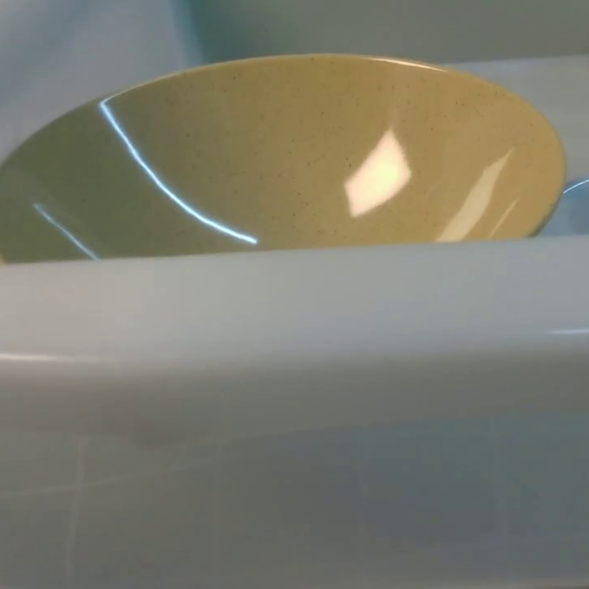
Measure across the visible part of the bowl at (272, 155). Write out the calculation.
Real size ≈ 22.3 cm
Opposite edges: (0, 167), (559, 139)
Apparent size = sqrt((559 - 0)^2 + (167 - 139)^2) = 560 px
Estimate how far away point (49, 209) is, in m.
0.297
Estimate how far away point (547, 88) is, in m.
0.553
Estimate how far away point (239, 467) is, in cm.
18.2
